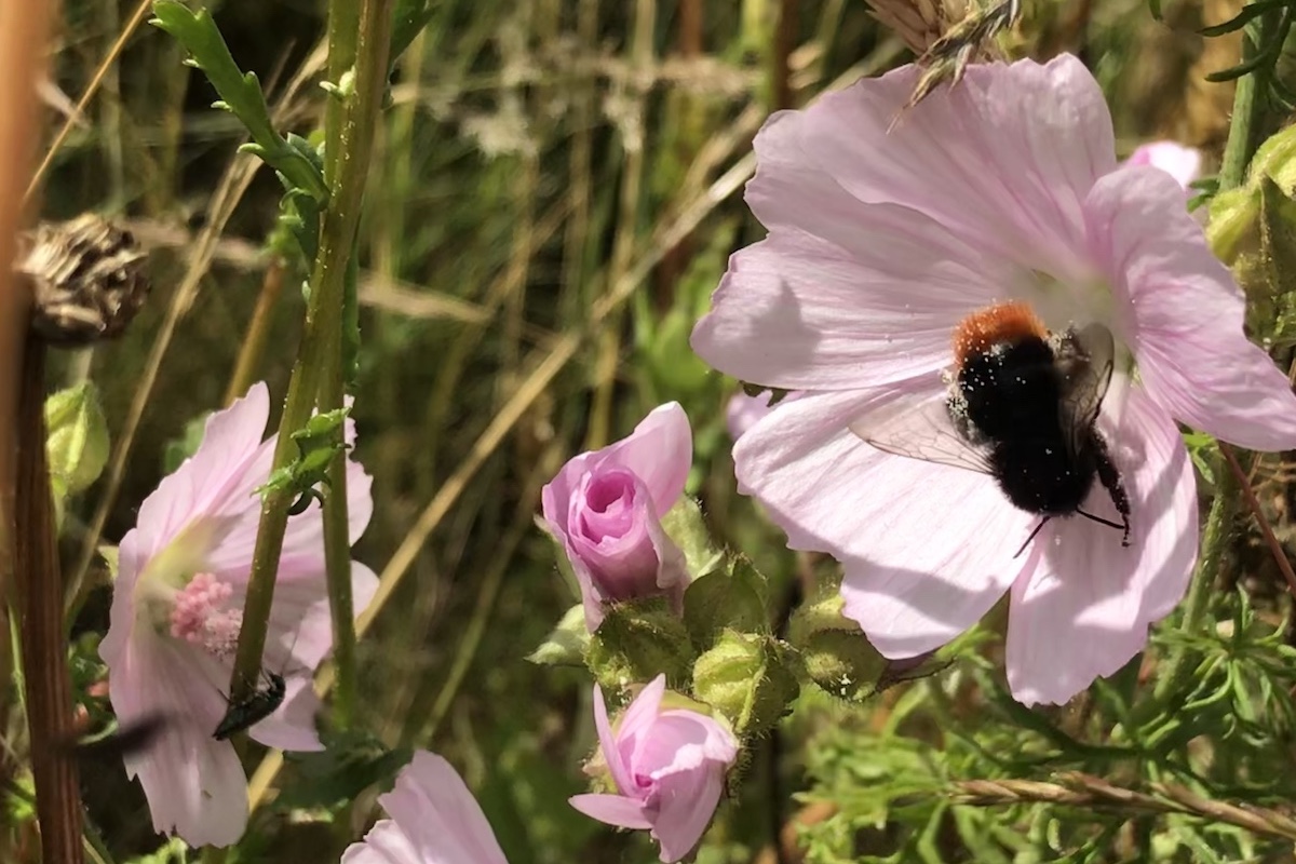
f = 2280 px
What is the longest dimension of the pink flower bud at pixel 624,513?
-> 2.2 cm
How wide does the hand have to open to take the pink flower bud at pixel 624,513?
-> 1.4 cm
Let me know the depth of the pale pink mallow flower at pixel 208,621.
a. 34.3 cm
b. 24.0 cm
-> b. 24.0 cm
